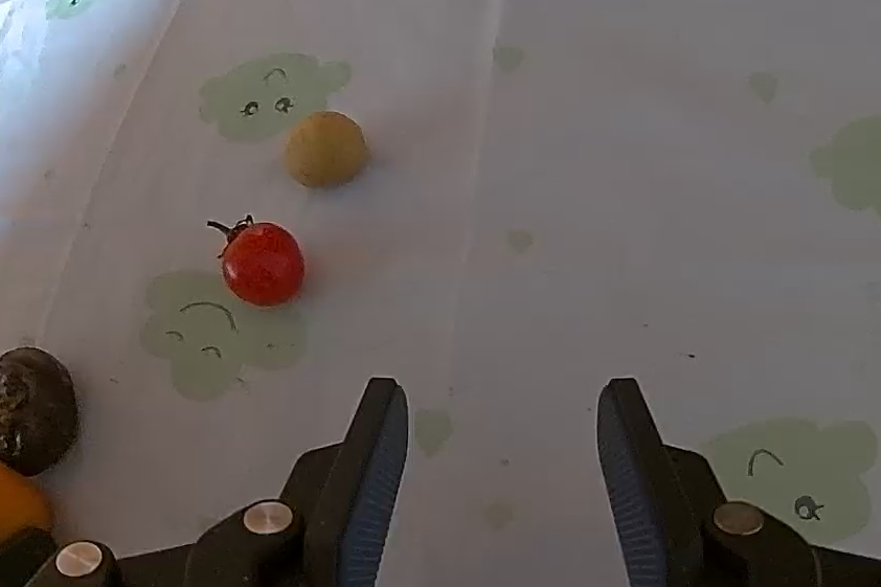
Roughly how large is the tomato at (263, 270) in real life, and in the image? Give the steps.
Physical size ≈ 2.8 cm
Edges: (249, 217), (274, 306)
Size in pixels = √((274 − 249)² + (306 − 217)²) = 92 px
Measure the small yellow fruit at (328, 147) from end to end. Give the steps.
Physical size ≈ 2.8 cm
Edges: (284, 163), (363, 136)
Size in pixels = √((363 − 284)² + (163 − 136)²) = 83 px
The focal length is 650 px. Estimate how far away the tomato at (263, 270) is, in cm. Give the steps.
Distance from the camera = focal length × physical size / size in pixels = 650 × 2.8 / 92 = 19.8 cm
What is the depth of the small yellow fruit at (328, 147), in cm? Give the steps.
Distance from the camera = focal length × physical size / size in pixels = 650 × 2.8 / 83 = 21.9 cm
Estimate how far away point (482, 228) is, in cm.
19.8
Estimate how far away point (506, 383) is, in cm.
17.5
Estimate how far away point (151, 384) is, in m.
0.189
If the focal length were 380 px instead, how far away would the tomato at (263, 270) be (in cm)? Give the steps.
Distance from the camera = focal length × physical size / size in pixels = 380 × 2.8 / 92 = 11.6 cm
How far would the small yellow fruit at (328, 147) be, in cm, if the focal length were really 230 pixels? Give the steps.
Distance from the camera = focal length × physical size / size in pixels = 230 × 2.8 / 83 = 7.8 cm
